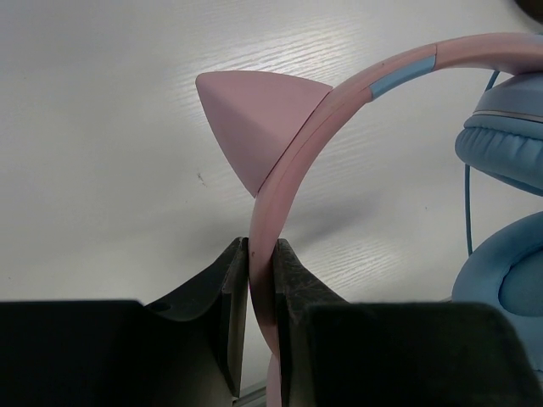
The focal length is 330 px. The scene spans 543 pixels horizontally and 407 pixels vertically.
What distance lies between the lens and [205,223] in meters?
0.280

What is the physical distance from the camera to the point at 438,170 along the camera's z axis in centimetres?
32.1

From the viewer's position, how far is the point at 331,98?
0.373ft

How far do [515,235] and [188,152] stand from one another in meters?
0.230

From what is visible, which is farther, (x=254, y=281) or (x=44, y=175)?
(x=44, y=175)

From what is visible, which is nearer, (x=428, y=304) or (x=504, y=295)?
(x=428, y=304)

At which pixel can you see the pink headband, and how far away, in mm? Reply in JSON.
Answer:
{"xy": [293, 162], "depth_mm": 114}

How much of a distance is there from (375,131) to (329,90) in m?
0.205

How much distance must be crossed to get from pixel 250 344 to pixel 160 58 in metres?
0.254

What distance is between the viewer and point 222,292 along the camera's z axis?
8.6 cm

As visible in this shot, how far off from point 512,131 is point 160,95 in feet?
0.792

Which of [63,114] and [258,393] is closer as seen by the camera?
[63,114]

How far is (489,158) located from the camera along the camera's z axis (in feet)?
0.420

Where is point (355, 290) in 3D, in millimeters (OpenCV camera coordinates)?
(76, 77, 309)

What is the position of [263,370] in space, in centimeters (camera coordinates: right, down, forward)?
(-0.9, 14.5, 29.5)

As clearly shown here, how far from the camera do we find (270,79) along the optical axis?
11.8 cm

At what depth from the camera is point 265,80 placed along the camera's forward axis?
11.8 cm

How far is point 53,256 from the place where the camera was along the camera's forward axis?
258mm

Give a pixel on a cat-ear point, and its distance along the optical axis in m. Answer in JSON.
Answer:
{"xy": [255, 119], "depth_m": 0.115}

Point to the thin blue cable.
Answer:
(468,204)
